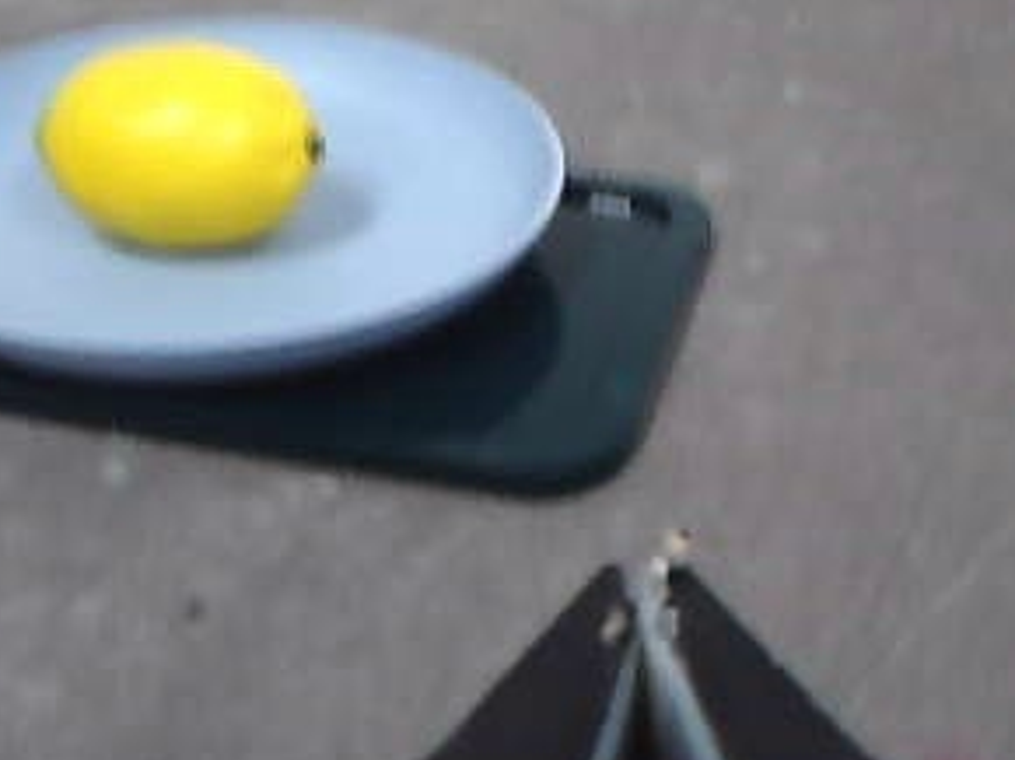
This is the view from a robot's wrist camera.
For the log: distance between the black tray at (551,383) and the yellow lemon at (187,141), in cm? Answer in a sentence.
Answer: Measured point to point, the black tray at (551,383) and the yellow lemon at (187,141) are 11.5 cm apart.
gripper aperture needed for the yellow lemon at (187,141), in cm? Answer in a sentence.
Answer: Measured across, the yellow lemon at (187,141) comes to 7.3 cm.
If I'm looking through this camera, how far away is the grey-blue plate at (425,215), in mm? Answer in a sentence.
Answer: Relative to the camera, the grey-blue plate at (425,215) sits at a depth of 467 mm.
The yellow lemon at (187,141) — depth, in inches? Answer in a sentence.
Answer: From the lens, the yellow lemon at (187,141) is about 16.3 in away.
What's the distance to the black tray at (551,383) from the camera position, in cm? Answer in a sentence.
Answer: The z-distance from the camera to the black tray at (551,383) is 40.8 cm.
